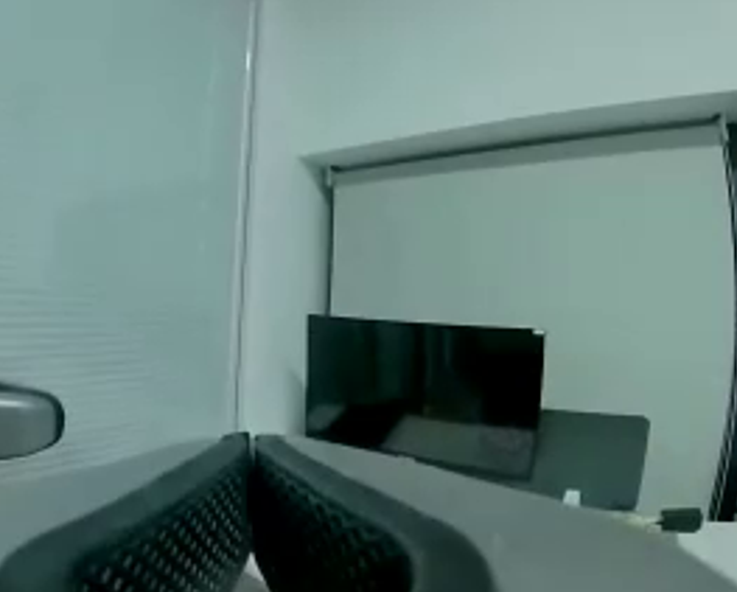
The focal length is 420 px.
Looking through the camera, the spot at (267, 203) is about 143.5 centimetres away.
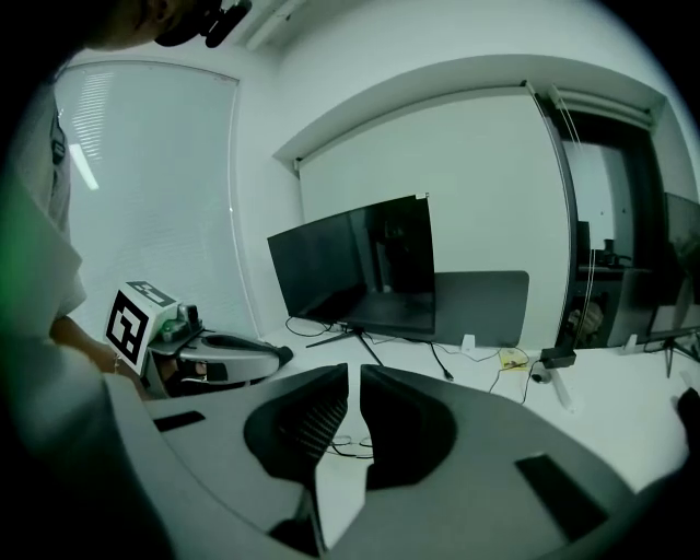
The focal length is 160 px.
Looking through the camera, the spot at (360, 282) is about 50.5 centimetres away.
